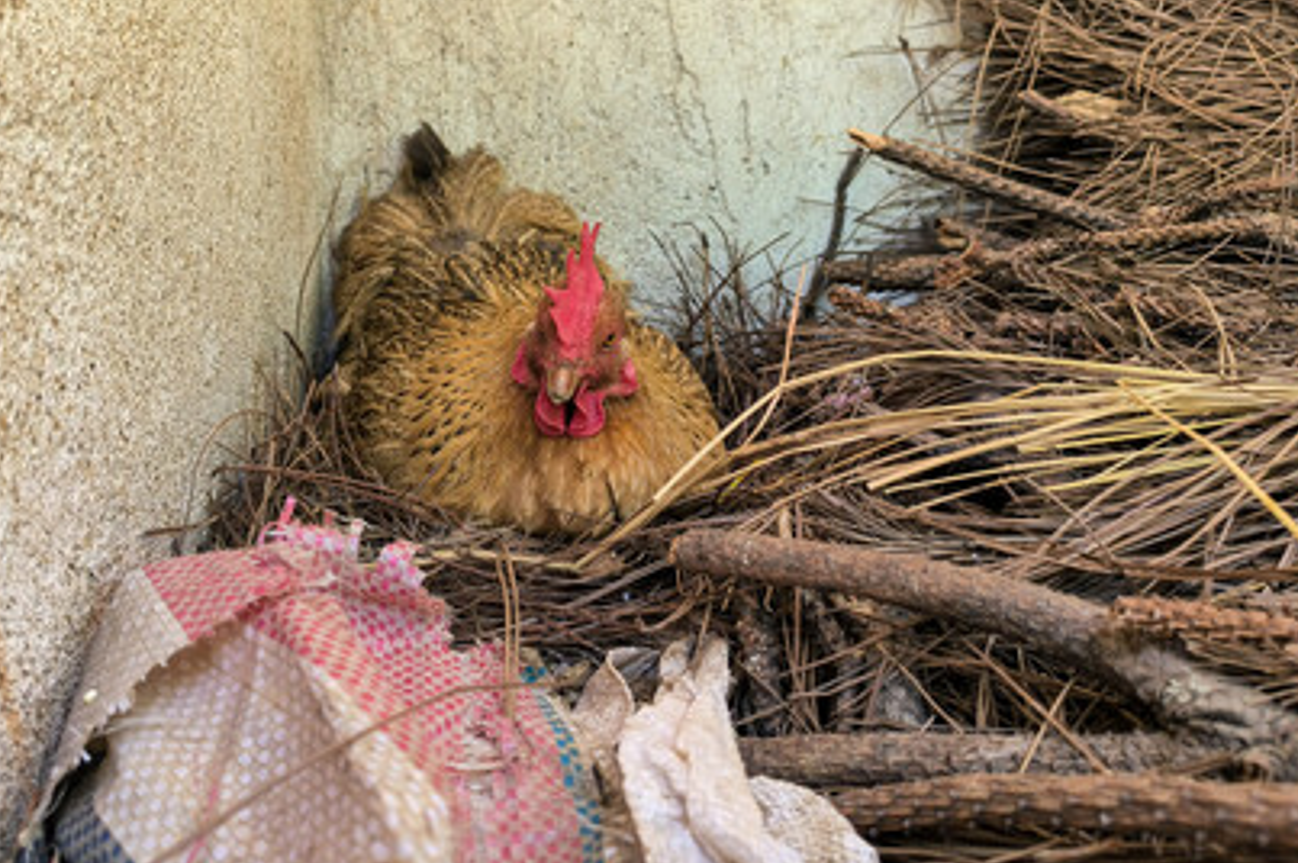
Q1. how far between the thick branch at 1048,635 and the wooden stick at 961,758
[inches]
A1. 3.6

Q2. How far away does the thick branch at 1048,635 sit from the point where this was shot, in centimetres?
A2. 89.4

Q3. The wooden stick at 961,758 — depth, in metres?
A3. 0.884

